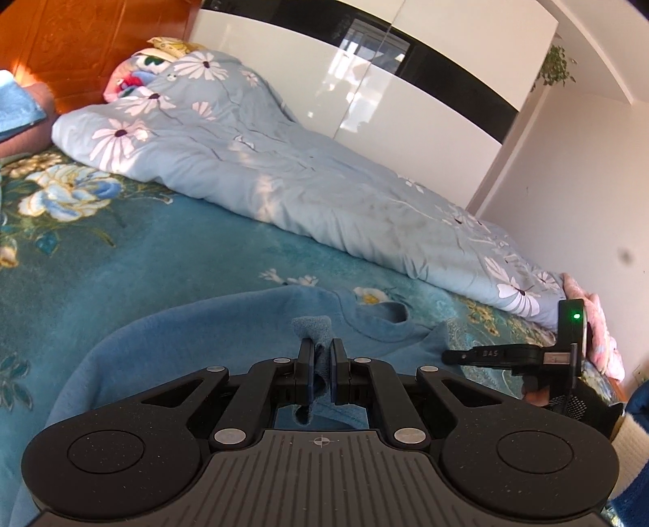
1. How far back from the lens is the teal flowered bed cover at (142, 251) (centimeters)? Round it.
33 cm
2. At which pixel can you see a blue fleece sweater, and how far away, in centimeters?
(195, 341), 26 cm
